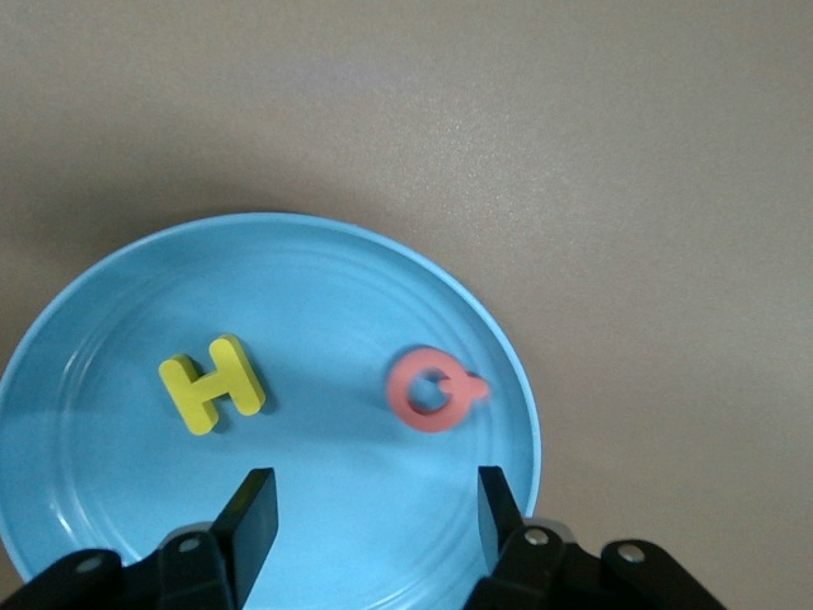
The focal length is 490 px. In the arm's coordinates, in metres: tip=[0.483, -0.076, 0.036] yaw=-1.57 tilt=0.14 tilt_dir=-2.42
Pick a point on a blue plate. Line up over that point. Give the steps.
Blue plate: at (76, 369)
Where the gripper would land: (373, 432)
Error right in the image ≈ -0.106 m
Error up in the image ≈ 0.035 m
Image right, in the arm's axes = (cos(yaw), sin(yaw)) = (cos(-1.57), sin(-1.57)) = (0.001, -1.000)
Image up, in the arm's axes = (-sin(yaw), cos(yaw)) = (1.000, 0.001)
Move = error right × image right + error up × image up = -0.106 × (0.001, -1.000) + 0.035 × (1.000, 0.001) = (0.035, 0.106) m
Goal = tip + move = (0.483, -0.076) + (0.035, 0.106) = (0.518, 0.030) m
Distance to move = √(0.035² + 0.106²) = 0.112 m
Lined up already (within 0.02 m)? 0.112 ≥ 0.02, so no
